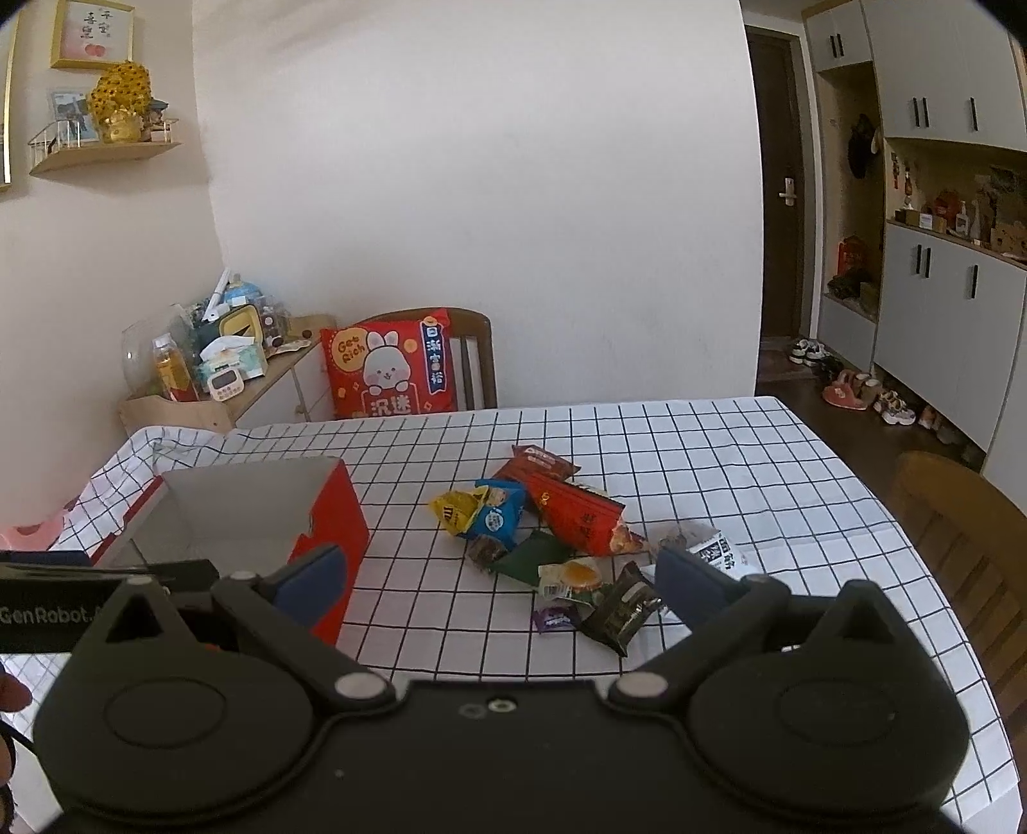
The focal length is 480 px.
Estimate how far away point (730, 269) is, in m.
1.191
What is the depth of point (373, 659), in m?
0.378
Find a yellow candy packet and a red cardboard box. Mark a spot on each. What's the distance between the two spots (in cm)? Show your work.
Yellow candy packet: at (454, 508), depth ~ 48.3 cm
Red cardboard box: at (244, 516), depth ~ 52.0 cm
Gap across the image ~ 26.9 cm
Depth gap = 52.0 - 48.3 = 3.7 cm
Straight-line distance = sqrt(gap across the image**2 + depth gap**2) = sqrt(26.9**2 + 3.7**2) = 27.2 cm
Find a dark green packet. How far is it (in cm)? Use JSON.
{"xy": [629, 604], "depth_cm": 36.0}
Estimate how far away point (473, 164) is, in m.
1.102
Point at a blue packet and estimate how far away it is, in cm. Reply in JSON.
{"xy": [497, 519], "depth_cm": 48.1}
